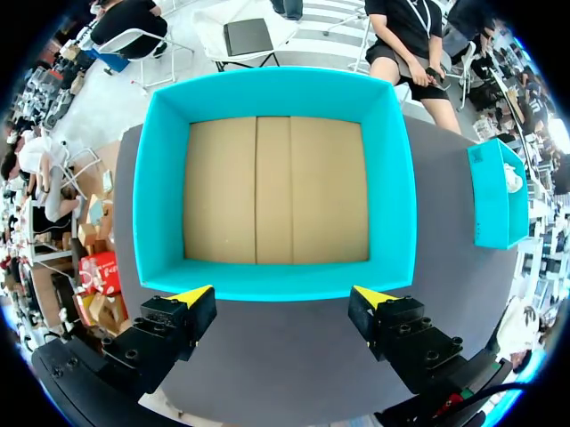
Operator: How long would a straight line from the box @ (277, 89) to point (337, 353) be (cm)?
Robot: 53.8
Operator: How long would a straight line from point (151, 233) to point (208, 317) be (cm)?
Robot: 20.8
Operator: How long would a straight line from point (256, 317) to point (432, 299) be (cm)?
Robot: 44.0
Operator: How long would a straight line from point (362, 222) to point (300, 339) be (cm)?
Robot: 27.1
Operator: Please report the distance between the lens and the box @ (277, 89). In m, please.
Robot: 0.244
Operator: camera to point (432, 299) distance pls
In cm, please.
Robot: 34.1
